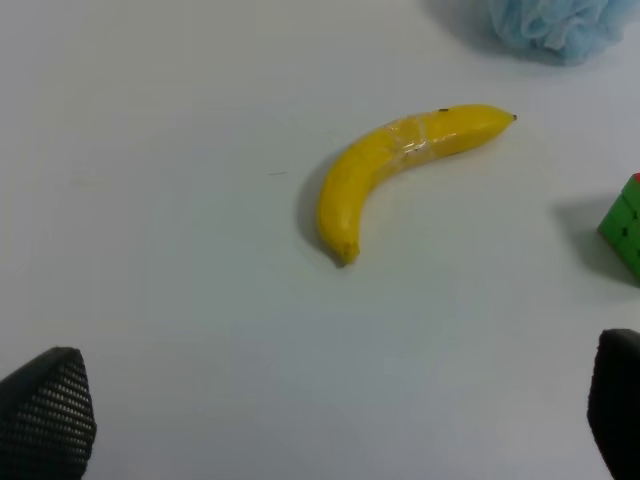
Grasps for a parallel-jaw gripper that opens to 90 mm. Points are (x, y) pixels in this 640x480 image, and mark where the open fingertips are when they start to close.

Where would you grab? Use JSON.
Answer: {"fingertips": [[391, 112], [403, 203]]}

